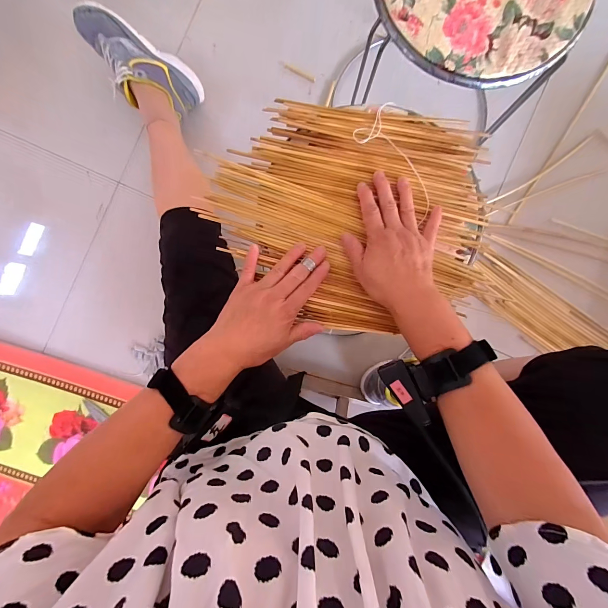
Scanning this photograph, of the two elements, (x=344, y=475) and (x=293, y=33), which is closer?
(x=344, y=475)

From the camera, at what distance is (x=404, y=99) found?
2.231ft

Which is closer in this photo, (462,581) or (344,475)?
(462,581)

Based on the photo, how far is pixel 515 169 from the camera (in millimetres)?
707

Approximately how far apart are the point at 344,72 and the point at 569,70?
51.5 cm

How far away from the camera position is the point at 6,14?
3.868 feet

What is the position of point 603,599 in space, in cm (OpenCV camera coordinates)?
(18.4, 18.1, 18.9)

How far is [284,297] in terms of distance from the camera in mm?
363

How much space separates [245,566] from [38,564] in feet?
0.472

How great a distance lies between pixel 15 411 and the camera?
702mm

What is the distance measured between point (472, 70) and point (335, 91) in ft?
1.259

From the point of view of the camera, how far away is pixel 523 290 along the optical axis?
0.701 metres

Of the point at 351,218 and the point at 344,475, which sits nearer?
the point at 344,475

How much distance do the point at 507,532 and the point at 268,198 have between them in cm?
40.8

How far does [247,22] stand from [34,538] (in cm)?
94.3

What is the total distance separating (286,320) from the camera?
1.187ft

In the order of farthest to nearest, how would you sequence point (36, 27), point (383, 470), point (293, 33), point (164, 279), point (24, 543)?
point (36, 27), point (293, 33), point (164, 279), point (383, 470), point (24, 543)

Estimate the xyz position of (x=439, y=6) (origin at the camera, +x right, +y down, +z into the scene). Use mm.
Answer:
(172, -378, 392)

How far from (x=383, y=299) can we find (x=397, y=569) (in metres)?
0.230

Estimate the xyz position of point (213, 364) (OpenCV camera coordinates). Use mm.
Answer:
(-94, 63, 320)

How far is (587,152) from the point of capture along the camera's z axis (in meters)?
0.687

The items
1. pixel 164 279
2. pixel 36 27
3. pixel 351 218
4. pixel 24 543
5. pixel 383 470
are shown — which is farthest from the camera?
pixel 36 27

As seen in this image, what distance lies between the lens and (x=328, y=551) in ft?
0.714
